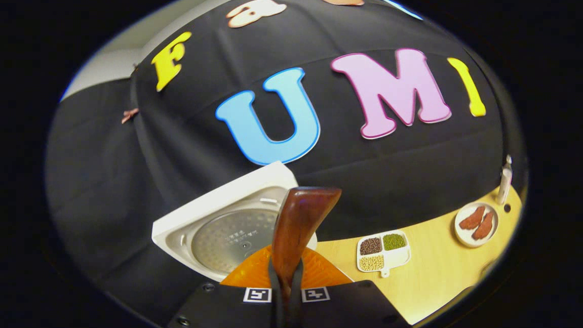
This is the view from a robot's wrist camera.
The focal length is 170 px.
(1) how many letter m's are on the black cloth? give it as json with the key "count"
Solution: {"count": 1}
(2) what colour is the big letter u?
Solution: blue with a darker blue edge
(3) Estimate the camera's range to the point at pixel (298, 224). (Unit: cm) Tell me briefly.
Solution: Looks like 8.5 centimetres.
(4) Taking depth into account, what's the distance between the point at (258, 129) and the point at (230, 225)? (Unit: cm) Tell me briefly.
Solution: About 35.5 centimetres apart.
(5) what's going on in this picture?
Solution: a fisheye view from a gripper shows a wooden table with a few dishes and a white appliance, in front of a black cloth with big colourful letters on it.
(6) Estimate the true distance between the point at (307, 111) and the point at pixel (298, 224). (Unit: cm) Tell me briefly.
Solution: About 42.5 centimetres, straight-line.
